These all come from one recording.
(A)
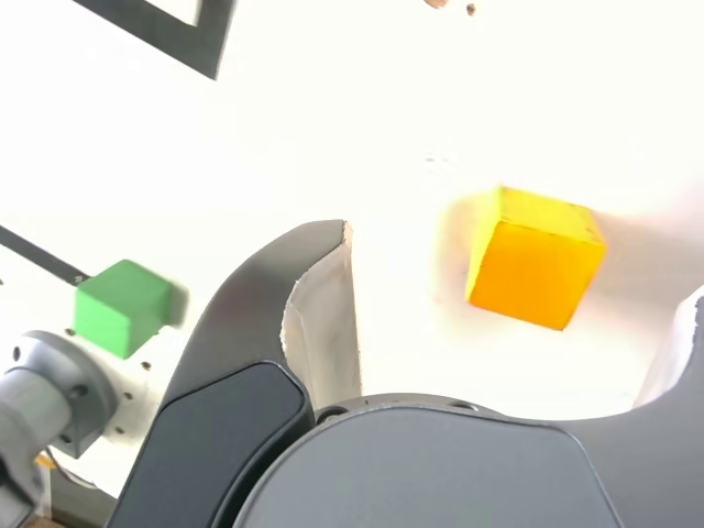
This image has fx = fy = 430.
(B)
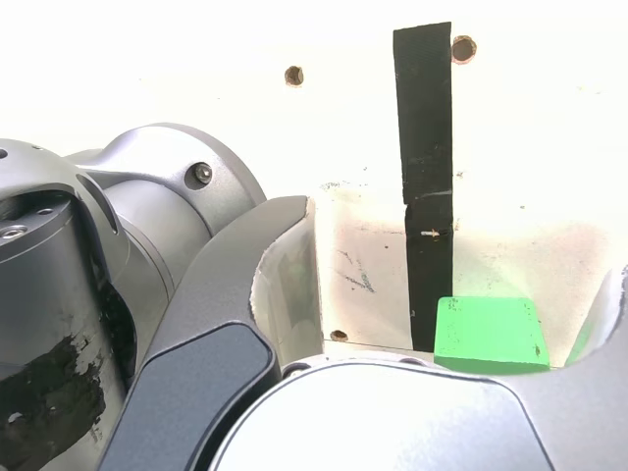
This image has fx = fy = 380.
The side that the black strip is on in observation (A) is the left.
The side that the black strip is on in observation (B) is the right.
